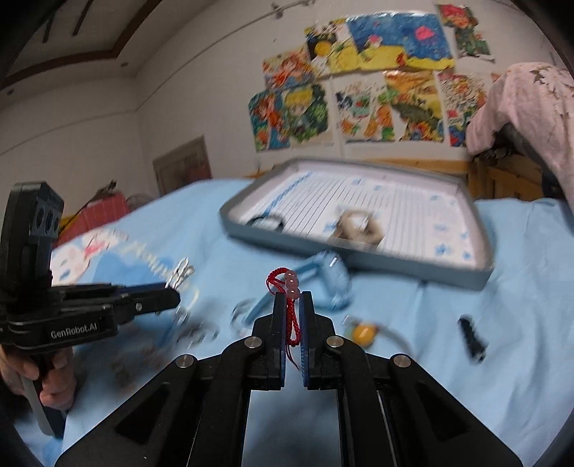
At what distance from the camera does the point at (366, 245) appear? Use centimetres. No need to be exact.
Answer:
21
At what distance from the camera does the point at (239, 123) appear? Use centimetres. No need to be exact.
Answer:
127
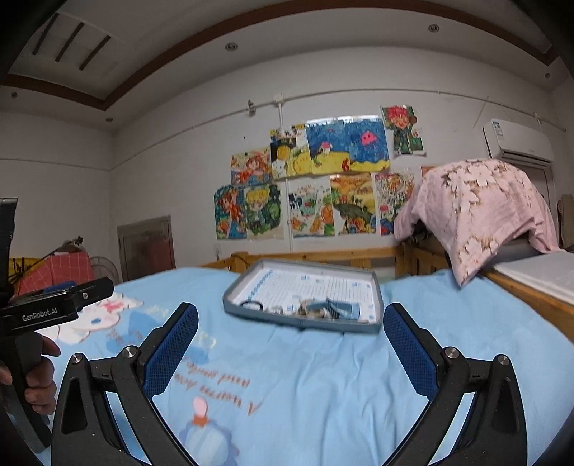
At what distance from the camera does the point at (306, 78) appear? Use centimetres. No need to be exact.
Answer:
127
At what distance from the camera does the point at (175, 86) appear? Use centimetres. No need to be exact.
Answer:
147
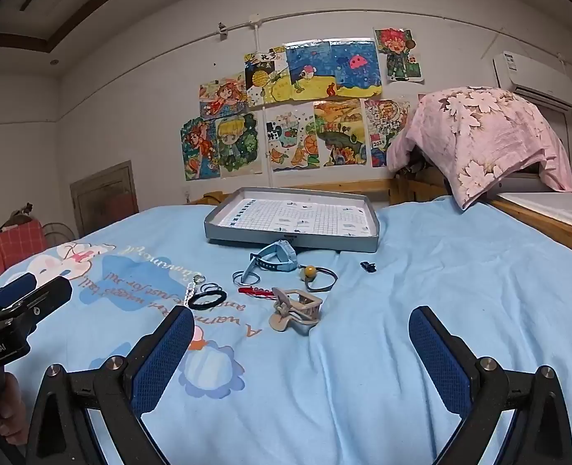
At what distance from the camera does the point at (362, 59) appear? Use centimetres. No need to be exact.
Answer:
113
At what distance from the camera does the point at (415, 158) appear? Use centimetres. No need to be exact.
Answer:
92
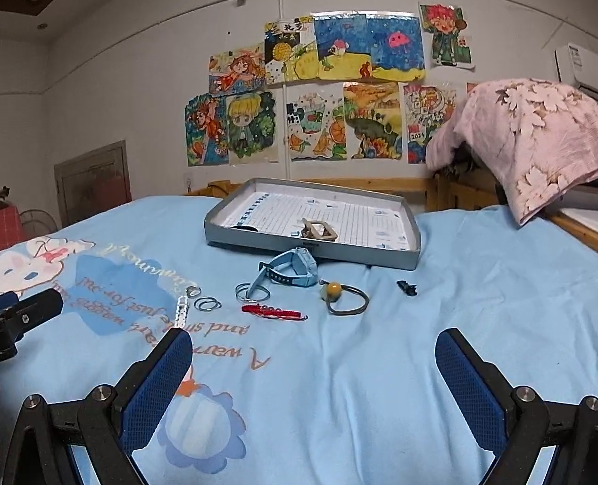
At what distance from the camera does the point at (392, 255) appear? Use centimetres. No need to be exact.
Answer:
41
At what distance from the camera does the point at (372, 472) appear? Use centimetres. No need to be exact.
Answer:
13
